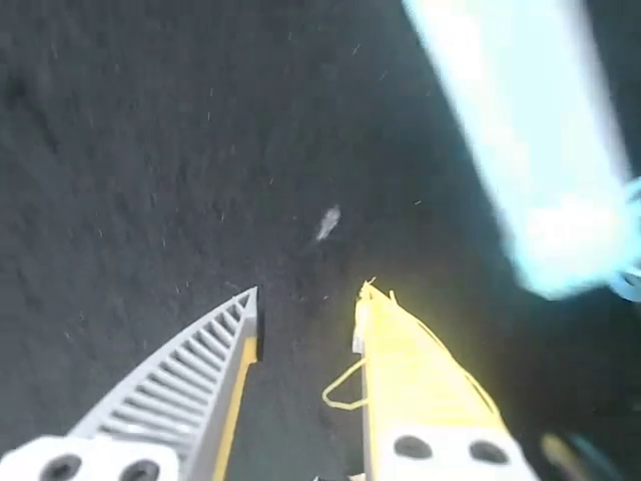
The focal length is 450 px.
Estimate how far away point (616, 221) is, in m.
0.21
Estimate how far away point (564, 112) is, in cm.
20.6
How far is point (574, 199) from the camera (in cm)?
20.9
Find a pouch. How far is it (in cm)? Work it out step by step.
Position in the image: (531, 140)
Edges: (473, 161), (611, 104)
Size in the image = √((611 - 473)² + (161 - 104)²) = 149 px
Actual size ≈ 6.4 cm
Depth = focal length × actual size / size in the image = 450 × 6.4 / 149 = 19.3 cm
